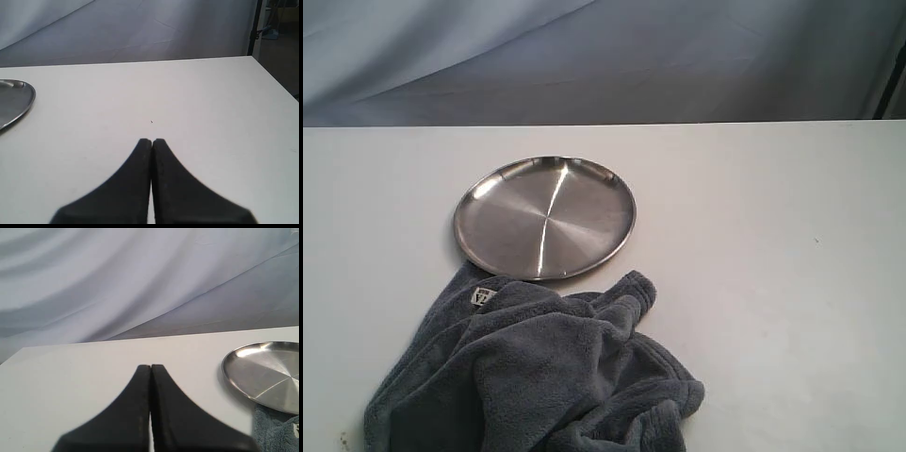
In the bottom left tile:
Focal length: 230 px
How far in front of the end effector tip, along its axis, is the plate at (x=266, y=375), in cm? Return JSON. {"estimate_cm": 29.8}
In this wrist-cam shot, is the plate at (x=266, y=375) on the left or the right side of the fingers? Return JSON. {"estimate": "right"}
